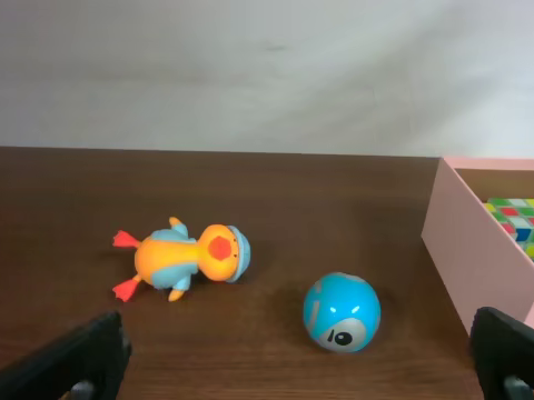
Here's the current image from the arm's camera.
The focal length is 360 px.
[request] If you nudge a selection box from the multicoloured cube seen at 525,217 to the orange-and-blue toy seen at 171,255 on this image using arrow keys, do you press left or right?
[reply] Left.
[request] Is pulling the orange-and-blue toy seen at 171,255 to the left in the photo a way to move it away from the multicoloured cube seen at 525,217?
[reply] Yes.
